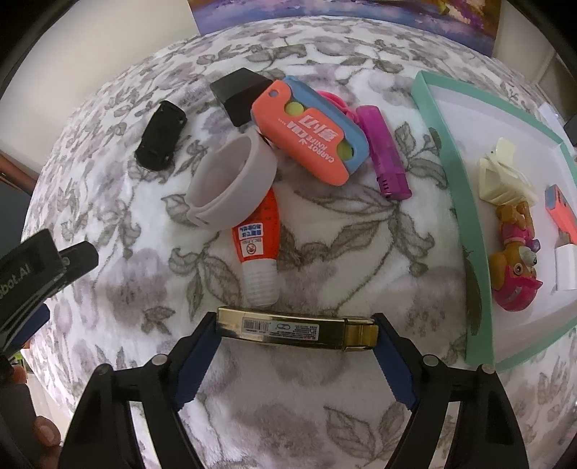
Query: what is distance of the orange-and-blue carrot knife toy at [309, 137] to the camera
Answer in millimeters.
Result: Around 108 millimeters.
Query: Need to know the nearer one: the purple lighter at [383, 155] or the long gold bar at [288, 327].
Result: The long gold bar.
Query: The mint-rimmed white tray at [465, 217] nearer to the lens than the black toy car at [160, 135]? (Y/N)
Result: Y.
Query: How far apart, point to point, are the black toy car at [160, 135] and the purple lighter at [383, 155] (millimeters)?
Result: Around 176 millimeters.
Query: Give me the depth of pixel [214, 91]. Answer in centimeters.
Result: Around 13.9 centimeters.
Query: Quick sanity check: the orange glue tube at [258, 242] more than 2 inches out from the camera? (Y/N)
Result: Y.
